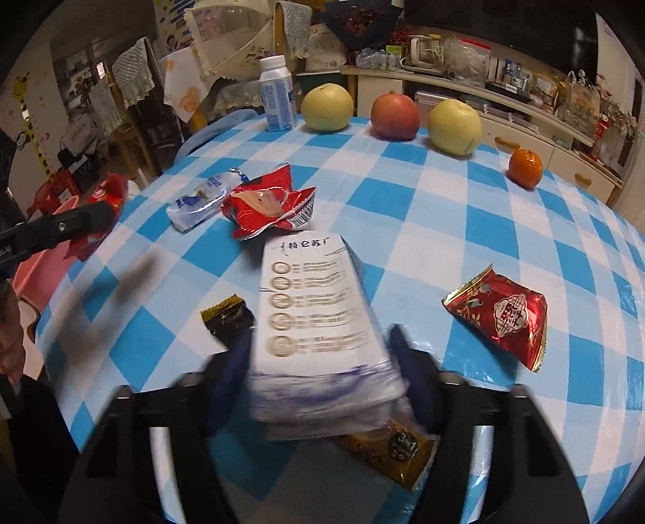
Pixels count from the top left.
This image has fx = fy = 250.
Judging from the image, how far is the point at (x=378, y=391) from the dark coffee sachet at (x=230, y=323)? Report lengths in cm. 10.3 centimetres or so.
Judging from the image, how far is the flattened white milk carton at (x=315, y=306) from the crumpled red chip bag at (x=270, y=202)? Report lengths in cm. 10.1 centimetres or so.
Judging from the image, how far is the point at (x=187, y=292) from the small red packet at (x=504, y=315)? Report lengths in cm. 22.5 centimetres or so.
Judging from the image, how far is the point at (x=516, y=267) from the point at (x=184, y=414)? Report lengths in cm. 23.3 centimetres or so.
Judging from the image, how far is the point at (x=193, y=143) from the point at (x=309, y=113)? Report lengths in cm. 23.9 centimetres or so.
